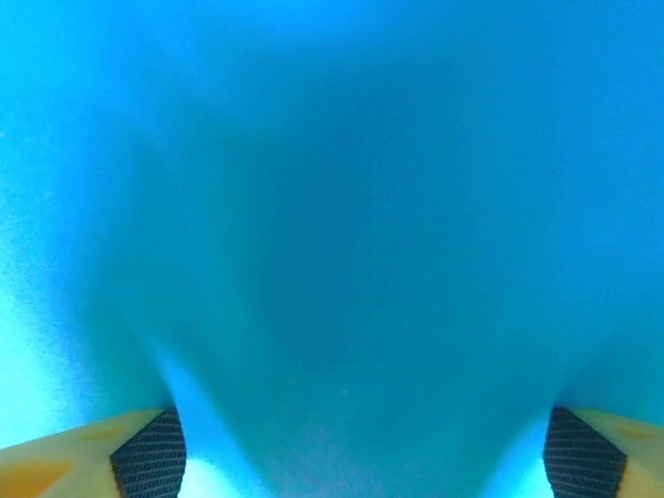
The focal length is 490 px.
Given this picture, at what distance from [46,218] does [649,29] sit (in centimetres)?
9.2

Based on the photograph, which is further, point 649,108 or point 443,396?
point 443,396

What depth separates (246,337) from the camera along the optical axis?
85mm

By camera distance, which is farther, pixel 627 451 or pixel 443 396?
pixel 443 396

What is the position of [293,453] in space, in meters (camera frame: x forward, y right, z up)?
(0.095, -0.007, -0.040)

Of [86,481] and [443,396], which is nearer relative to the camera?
[86,481]

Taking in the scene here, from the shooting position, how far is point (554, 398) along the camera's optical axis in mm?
86

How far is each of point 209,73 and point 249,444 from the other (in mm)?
68

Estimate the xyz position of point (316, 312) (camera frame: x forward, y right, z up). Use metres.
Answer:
(0.082, -0.002, -0.011)

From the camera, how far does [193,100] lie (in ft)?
0.23

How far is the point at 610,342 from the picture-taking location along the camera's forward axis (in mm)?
81

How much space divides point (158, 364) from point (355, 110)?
0.06 m

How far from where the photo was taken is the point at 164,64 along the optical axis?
0.07 meters

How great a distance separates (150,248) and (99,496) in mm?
36

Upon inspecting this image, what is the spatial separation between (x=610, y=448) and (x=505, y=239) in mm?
34

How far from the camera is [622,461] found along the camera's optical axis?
66 mm

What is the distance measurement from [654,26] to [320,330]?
66 mm

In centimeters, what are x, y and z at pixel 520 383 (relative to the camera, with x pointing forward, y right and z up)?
(8.5, 3.4, -2.4)

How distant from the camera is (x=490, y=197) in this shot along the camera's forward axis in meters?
0.07

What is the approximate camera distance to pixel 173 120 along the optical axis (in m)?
0.07

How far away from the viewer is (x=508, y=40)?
0.209 ft
